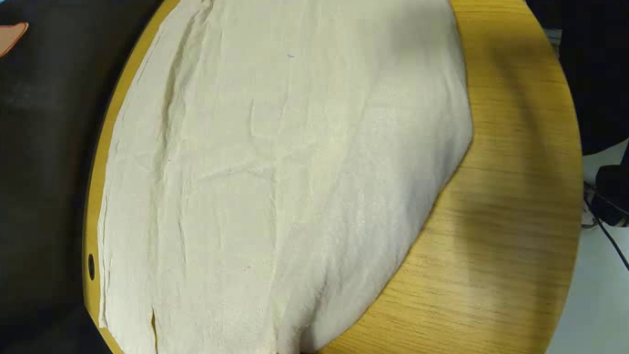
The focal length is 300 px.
For the table at x=491, y=267 versus the surface at x=333, y=292, the deeper object is the surface at x=333, y=292.
The distance between the lens and the trousers at x=281, y=148 is 16.4 centimetres.
The surface at x=449, y=90 is at a depth of 11.2 centimetres.
The surface at x=207, y=98 is at a depth of 22.3 centimetres.
The surface at x=260, y=320 sits 14.8 centimetres from the camera.
From where the picture was taken, the surface at x=123, y=215 is about 30.1 centimetres away.
A straight line from the trousers at x=281, y=148 to the surface at x=531, y=163 would be 12.6 centimetres long.
The segment joining the surface at x=260, y=320 and the table at x=491, y=267 has a length of 12.9 centimetres.
